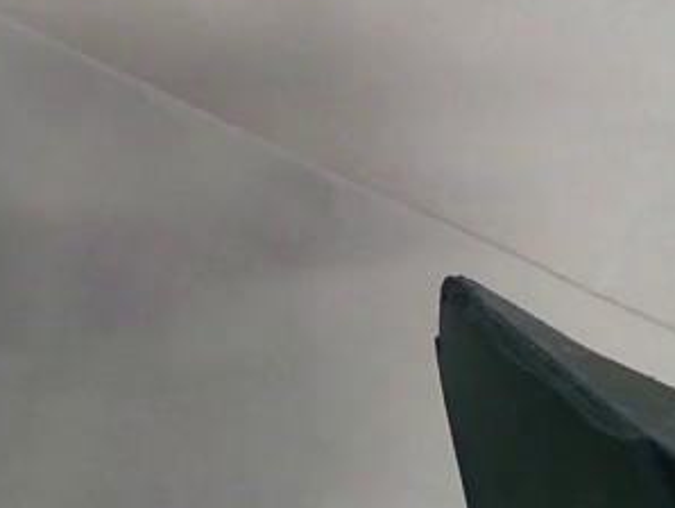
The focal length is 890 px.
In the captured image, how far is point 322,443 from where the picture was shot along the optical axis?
24.1 cm

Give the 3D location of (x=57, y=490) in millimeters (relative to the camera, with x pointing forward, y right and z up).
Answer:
(207, -66, -56)

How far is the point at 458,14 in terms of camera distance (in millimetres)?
232

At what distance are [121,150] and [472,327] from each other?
99mm

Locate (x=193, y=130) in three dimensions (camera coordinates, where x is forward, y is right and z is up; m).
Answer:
(0.204, -0.034, 0.029)

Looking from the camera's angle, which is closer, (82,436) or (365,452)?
(82,436)

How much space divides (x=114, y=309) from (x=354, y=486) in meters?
0.088

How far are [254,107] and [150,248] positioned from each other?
0.042 meters

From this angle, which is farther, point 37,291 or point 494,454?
point 37,291

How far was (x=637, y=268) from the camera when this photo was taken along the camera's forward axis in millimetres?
282

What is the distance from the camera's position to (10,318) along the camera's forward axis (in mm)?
193

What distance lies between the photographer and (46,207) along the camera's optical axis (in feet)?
0.627

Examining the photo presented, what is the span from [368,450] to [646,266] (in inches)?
4.12

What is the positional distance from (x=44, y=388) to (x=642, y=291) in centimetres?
18.1

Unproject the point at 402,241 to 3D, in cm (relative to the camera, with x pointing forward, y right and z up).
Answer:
(23.9, 1.6, 0.4)

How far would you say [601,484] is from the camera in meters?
0.091

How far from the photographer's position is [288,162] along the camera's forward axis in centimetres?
21.8

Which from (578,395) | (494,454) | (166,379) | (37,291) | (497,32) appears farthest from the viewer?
(497,32)

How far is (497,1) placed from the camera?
0.778 ft

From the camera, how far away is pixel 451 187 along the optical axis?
0.242 metres

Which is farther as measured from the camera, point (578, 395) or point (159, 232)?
point (159, 232)

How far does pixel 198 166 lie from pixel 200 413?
6.2 centimetres

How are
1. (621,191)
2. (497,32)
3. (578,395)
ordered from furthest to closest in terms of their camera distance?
(621,191)
(497,32)
(578,395)
